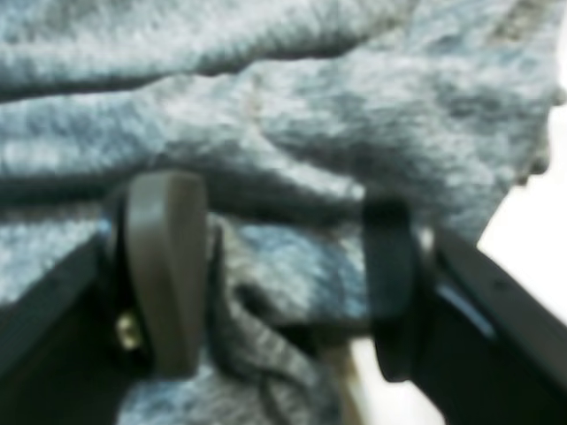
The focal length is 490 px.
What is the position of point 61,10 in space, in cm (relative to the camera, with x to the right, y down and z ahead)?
(-6.2, -5.6, 13.9)

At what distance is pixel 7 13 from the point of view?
0.453 ft

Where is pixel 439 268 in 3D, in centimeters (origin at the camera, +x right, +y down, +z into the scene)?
(2.6, 0.9, 8.0)

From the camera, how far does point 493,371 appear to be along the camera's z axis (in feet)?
0.21

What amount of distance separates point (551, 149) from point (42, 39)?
148 millimetres

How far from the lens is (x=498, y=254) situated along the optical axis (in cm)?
13.2

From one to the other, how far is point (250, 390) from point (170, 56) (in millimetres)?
90

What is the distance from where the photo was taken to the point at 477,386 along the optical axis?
69 millimetres

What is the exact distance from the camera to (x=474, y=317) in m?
0.07

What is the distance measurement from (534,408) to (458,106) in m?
0.07

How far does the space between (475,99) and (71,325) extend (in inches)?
3.83

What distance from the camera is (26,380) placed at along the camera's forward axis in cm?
6.2

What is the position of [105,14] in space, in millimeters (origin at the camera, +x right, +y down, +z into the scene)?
(-50, -56, 141)

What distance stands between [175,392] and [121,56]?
9.0 centimetres

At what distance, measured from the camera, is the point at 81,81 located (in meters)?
0.13

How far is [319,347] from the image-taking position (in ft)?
0.37

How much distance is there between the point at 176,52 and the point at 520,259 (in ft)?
0.36

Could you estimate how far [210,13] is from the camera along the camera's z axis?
143 mm
